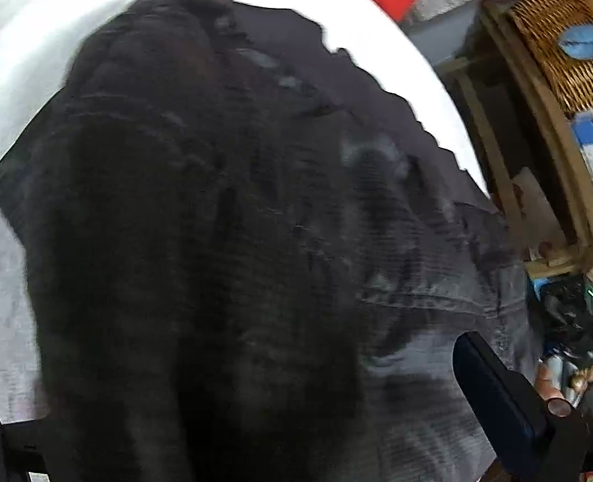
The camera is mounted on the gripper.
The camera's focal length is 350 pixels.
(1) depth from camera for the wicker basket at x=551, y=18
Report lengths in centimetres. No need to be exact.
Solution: 52 centimetres
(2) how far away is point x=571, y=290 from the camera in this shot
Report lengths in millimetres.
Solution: 341 millimetres
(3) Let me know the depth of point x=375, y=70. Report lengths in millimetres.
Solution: 364 millimetres
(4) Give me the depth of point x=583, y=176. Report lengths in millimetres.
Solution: 534 millimetres
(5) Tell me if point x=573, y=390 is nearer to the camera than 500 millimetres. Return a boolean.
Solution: true
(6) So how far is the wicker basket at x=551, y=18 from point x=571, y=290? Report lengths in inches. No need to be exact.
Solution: 26 inches
